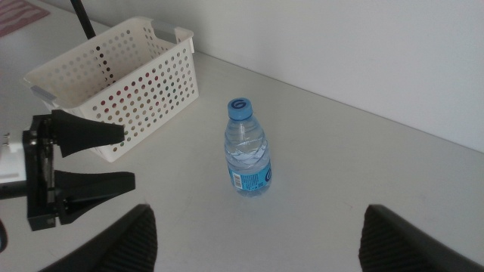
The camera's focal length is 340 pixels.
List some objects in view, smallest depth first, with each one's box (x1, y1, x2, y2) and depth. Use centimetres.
1. clear plastic water bottle: [225, 97, 271, 196]; 45.9 cm
2. white plastic basket: [24, 17, 198, 162]; 57.3 cm

